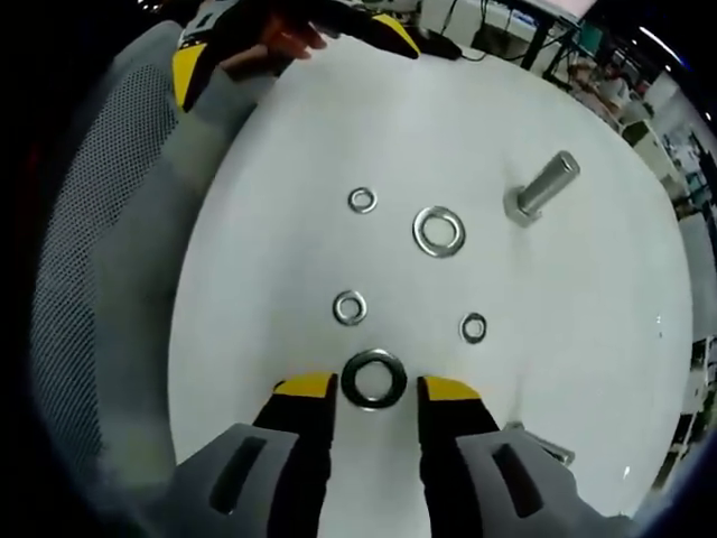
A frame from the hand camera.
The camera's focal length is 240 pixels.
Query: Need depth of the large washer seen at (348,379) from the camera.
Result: approx. 12.2 cm
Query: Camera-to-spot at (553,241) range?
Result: approx. 14.9 cm
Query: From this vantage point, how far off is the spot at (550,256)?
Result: approx. 14.5 cm
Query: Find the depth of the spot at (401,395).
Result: approx. 12.1 cm
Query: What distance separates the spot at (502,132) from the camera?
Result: approx. 17.7 cm
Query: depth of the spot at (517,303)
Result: approx. 13.5 cm
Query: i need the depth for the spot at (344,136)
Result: approx. 16.5 cm
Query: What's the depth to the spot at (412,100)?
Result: approx. 18.2 cm
